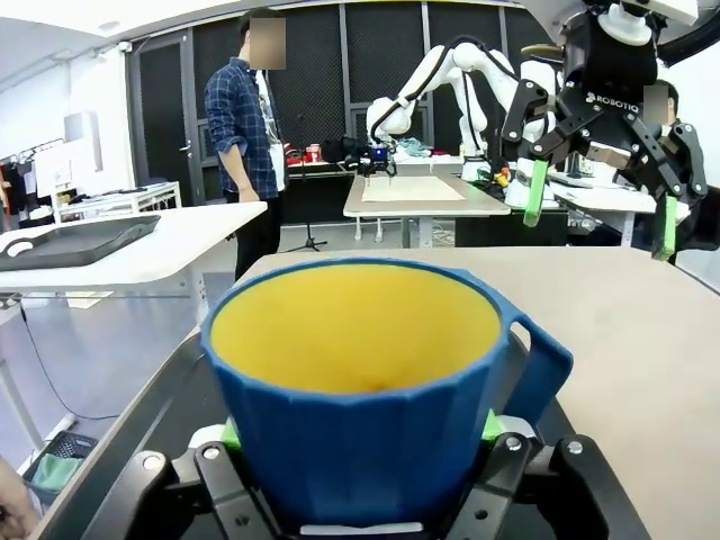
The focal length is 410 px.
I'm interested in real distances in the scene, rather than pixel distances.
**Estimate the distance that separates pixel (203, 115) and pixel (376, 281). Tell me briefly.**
About 495 cm, straight-line.

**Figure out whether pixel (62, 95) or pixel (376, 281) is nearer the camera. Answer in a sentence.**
Pixel (376, 281) is closer to the camera.

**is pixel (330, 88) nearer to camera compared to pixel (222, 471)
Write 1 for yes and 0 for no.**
0

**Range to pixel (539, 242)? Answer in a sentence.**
I'd estimate 151 cm.

